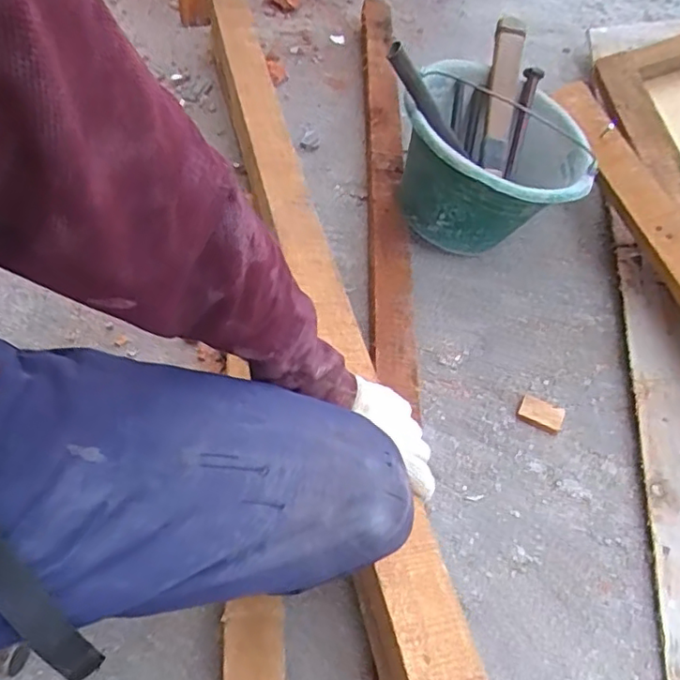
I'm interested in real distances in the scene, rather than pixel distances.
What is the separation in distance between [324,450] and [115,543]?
150 millimetres

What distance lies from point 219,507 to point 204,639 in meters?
0.26

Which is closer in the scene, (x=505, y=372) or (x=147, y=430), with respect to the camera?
(x=147, y=430)

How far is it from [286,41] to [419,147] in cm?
63.7

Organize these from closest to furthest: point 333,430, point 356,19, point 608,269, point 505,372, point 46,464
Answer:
1. point 46,464
2. point 333,430
3. point 505,372
4. point 608,269
5. point 356,19

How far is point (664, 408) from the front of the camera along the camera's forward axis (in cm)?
71.1

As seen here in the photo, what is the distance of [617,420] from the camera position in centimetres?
72.8

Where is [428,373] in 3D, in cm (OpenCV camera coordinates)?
(11.4, 4.4, 75.8)

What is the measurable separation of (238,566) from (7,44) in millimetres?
321

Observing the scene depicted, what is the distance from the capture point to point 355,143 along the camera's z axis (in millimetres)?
993

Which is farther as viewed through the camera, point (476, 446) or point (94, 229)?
point (476, 446)

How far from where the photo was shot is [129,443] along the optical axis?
0.39 metres

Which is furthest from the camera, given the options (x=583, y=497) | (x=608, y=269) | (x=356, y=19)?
(x=356, y=19)

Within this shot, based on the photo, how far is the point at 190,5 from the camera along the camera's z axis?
1.20 meters

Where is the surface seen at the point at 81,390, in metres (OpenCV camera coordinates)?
(-0.177, 0.035, 0.402)

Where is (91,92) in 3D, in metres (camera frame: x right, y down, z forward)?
(-0.100, -0.099, 0.241)

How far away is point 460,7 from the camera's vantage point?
55.00 inches

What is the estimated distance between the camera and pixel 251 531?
39.1 centimetres

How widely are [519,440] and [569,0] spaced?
1243 millimetres

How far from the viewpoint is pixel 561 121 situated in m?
0.82

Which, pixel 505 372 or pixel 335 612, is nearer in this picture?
pixel 335 612

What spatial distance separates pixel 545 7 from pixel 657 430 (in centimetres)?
109.1

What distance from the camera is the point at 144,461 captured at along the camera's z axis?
382mm
